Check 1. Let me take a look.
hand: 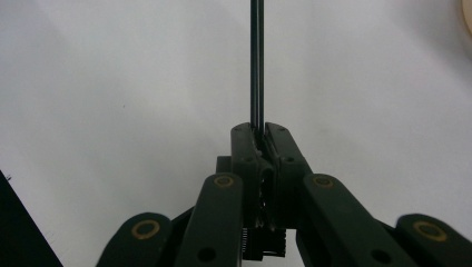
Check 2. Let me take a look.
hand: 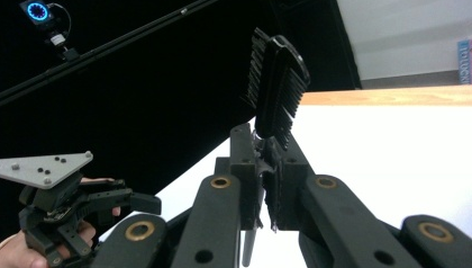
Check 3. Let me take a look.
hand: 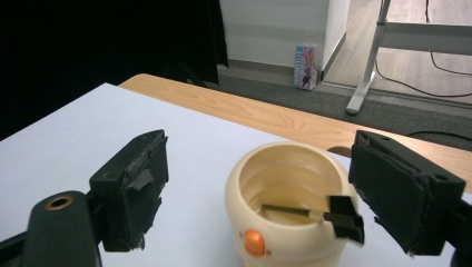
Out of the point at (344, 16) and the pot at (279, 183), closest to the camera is the pot at (279, 183).
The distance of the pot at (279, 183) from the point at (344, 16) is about 193cm.
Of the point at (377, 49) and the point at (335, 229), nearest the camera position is the point at (335, 229).
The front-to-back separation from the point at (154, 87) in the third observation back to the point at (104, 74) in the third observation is 71cm.
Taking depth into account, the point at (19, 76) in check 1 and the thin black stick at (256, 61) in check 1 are 18cm apart.
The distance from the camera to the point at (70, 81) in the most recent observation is 115cm.
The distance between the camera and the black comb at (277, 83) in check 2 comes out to 8cm.
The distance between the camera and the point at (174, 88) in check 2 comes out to 121cm.
